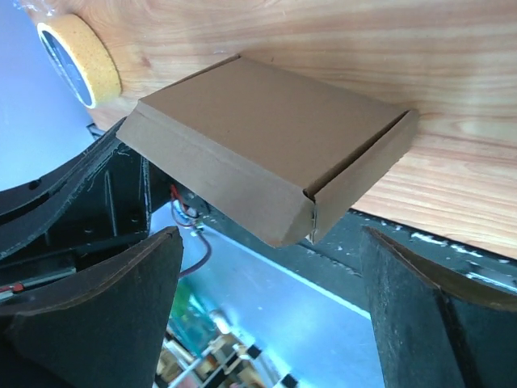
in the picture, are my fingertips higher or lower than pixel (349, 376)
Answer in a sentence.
The fingertips are higher in the picture.
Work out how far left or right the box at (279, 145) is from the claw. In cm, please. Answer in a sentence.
I'd say 1.0 centimetres to the right.
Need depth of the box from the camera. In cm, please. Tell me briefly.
15.4 centimetres from the camera.
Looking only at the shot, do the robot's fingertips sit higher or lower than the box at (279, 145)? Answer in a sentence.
In the shot, the robot's fingertips appear lower than the box at (279, 145).
